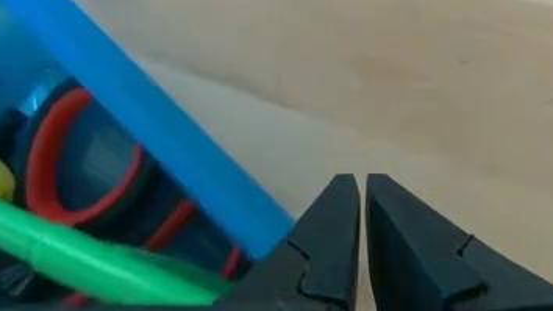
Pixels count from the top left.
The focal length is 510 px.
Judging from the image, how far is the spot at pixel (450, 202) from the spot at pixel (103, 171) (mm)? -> It's about 91 mm.
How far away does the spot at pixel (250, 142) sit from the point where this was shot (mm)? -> Maybe 141 mm.
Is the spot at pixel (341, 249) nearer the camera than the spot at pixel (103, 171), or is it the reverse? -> I'd say the spot at pixel (341, 249).
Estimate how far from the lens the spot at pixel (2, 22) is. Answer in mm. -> I'd estimate 142 mm.
